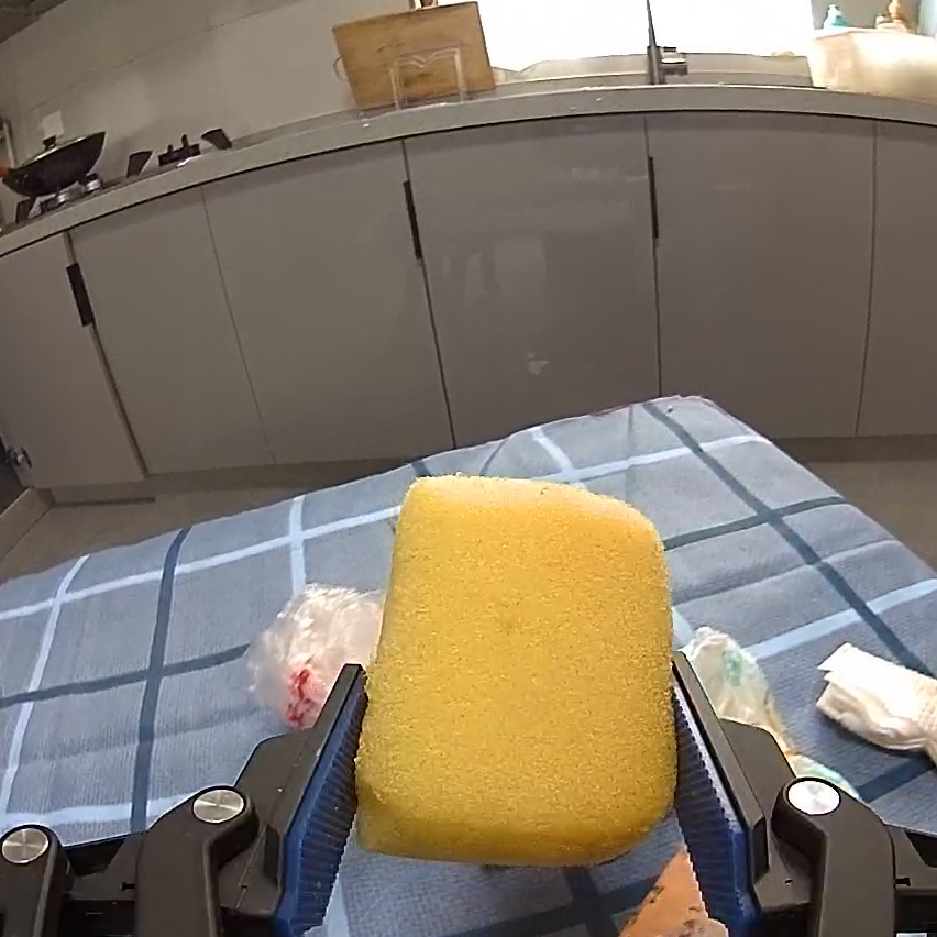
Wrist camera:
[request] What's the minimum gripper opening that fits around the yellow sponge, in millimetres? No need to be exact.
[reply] about 48 mm
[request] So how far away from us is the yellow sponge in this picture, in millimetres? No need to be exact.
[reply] about 99 mm
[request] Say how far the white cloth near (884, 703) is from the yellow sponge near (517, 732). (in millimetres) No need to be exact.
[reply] about 262 mm
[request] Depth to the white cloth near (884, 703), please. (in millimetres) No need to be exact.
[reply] about 279 mm
